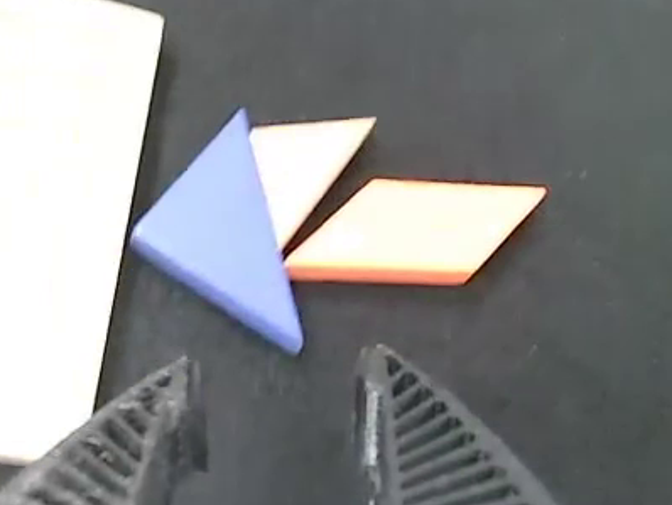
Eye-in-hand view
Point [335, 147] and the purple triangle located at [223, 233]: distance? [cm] about 4.1cm
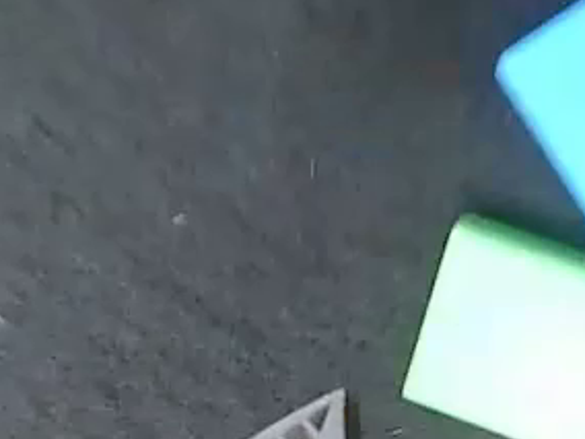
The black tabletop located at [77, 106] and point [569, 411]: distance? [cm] about 12.3cm
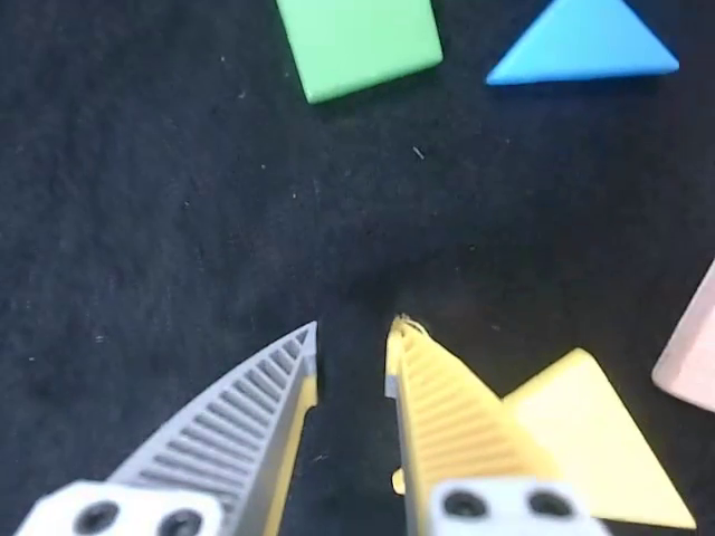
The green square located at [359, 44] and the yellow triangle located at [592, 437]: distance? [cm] about 13.2cm
